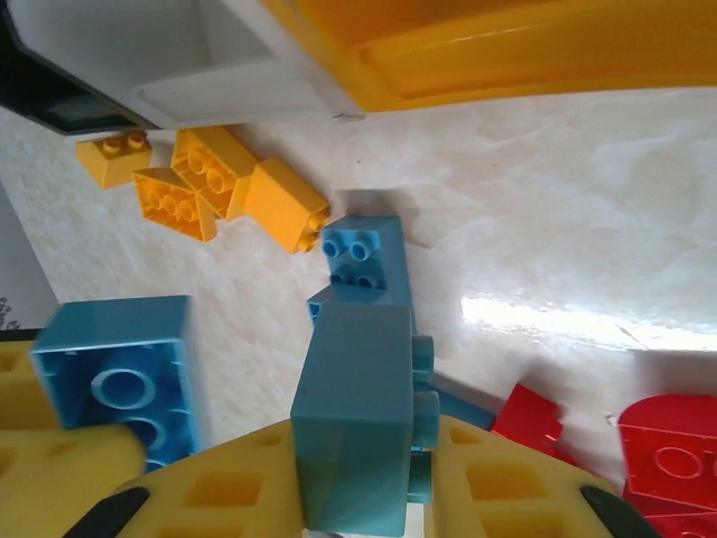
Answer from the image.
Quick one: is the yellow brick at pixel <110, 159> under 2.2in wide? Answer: yes
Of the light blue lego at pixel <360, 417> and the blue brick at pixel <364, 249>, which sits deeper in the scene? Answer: the blue brick
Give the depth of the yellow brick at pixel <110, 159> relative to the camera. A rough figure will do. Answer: 11in
